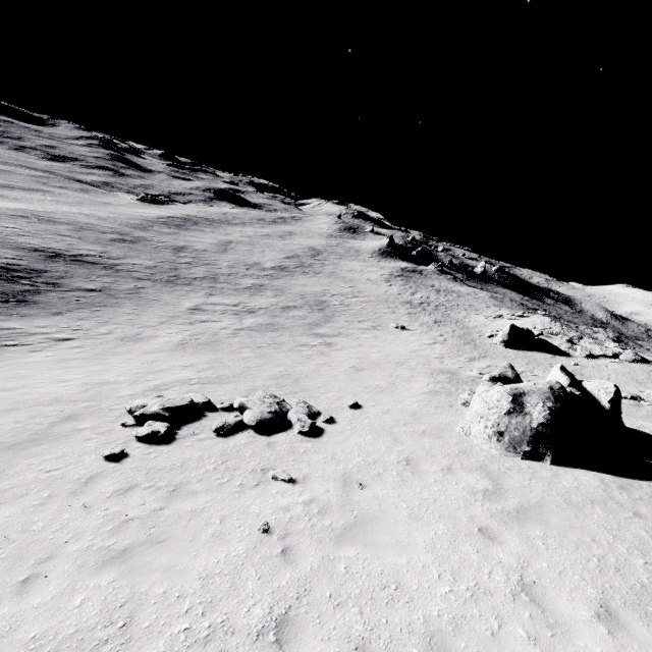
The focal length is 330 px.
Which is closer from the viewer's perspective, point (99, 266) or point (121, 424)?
point (121, 424)

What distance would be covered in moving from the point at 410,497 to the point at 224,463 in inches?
197

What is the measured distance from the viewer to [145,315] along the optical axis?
25.5m

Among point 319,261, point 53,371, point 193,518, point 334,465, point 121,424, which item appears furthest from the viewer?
point 319,261

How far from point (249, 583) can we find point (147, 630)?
59.2 inches

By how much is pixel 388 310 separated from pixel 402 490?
34.3 metres

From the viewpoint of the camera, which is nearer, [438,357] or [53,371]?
[53,371]

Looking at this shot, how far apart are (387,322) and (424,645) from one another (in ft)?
108

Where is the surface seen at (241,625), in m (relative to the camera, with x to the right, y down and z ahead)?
(-1.24, 4.40, 4.80)

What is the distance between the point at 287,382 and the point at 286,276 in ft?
116

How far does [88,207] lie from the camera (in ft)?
229

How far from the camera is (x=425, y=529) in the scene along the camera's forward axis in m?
6.94

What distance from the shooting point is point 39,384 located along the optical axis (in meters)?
13.4

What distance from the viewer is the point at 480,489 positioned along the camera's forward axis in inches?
334

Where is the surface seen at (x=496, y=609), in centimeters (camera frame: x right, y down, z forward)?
(274, 455, 523)

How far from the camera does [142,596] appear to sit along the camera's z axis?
5.14 m

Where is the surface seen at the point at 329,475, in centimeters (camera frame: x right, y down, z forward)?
(10, 401, 877)

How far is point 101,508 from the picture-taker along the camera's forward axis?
7.05 m

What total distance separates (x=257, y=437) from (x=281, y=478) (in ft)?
8.32

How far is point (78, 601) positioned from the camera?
5.02 metres

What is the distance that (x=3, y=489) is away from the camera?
7.44 meters

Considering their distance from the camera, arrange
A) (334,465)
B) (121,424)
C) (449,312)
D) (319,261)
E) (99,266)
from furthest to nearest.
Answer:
(319,261) → (449,312) → (99,266) → (121,424) → (334,465)

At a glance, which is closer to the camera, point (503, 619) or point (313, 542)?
point (503, 619)
